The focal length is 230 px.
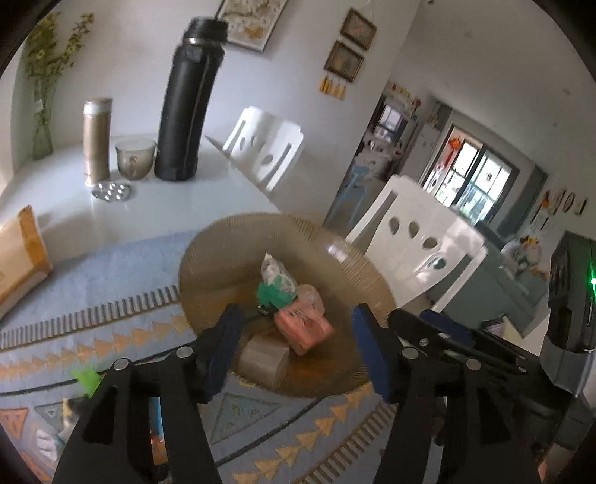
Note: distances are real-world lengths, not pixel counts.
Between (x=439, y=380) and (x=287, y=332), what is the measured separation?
0.655 feet

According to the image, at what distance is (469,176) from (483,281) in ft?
13.486

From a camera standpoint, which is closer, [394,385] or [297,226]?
[394,385]

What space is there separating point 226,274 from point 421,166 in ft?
17.319

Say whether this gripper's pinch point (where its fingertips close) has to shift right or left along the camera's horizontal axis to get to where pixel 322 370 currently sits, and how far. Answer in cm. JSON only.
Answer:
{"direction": "right", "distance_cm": 3.1}

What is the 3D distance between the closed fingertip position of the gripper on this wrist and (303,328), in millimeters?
123

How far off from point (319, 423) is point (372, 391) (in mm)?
88

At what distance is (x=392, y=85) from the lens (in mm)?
2879

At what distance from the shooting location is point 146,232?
319 mm

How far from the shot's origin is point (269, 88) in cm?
84.6

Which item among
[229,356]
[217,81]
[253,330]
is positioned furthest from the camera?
[217,81]

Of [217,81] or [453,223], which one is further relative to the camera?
[217,81]

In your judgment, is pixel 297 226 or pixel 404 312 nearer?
pixel 404 312

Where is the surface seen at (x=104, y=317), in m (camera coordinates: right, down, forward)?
(-0.225, 0.081, 0.190)

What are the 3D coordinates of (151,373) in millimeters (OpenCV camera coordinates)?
(-53, 46, 63)

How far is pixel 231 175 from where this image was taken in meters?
0.586

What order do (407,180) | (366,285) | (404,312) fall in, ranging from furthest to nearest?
(407,180)
(366,285)
(404,312)

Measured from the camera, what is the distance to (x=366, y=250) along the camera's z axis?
702 millimetres

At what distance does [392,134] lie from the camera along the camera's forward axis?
3.762 meters

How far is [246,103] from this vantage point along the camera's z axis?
0.846 metres

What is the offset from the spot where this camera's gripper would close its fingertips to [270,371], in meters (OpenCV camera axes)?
(-0.023, 0.077, 0.056)

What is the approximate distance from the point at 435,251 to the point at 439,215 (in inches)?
3.99

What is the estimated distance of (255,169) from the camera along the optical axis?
0.710m

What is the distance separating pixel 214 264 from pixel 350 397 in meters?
0.235

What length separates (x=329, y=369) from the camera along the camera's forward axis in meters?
0.233

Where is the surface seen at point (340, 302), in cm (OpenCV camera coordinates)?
(6.7, 8.0, 33.5)

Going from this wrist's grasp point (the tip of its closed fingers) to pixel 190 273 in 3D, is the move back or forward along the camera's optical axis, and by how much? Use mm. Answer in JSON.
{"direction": "forward", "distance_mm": 95}
